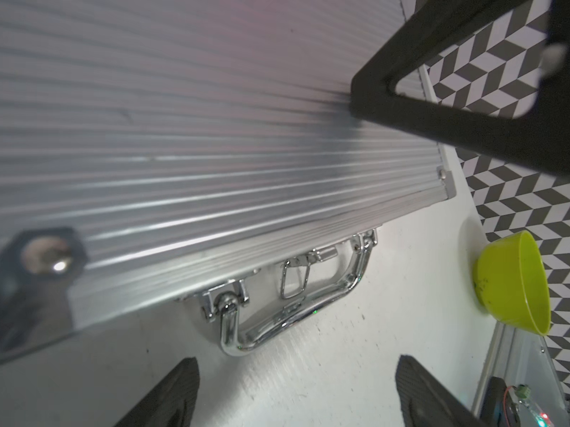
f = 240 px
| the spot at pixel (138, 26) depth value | 6.3 centimeters. |
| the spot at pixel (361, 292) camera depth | 18.5 centimeters. |
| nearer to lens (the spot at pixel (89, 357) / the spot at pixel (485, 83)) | The spot at pixel (89, 357). |
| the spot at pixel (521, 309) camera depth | 26.3 centimeters. |
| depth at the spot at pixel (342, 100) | 10.6 centimeters. |
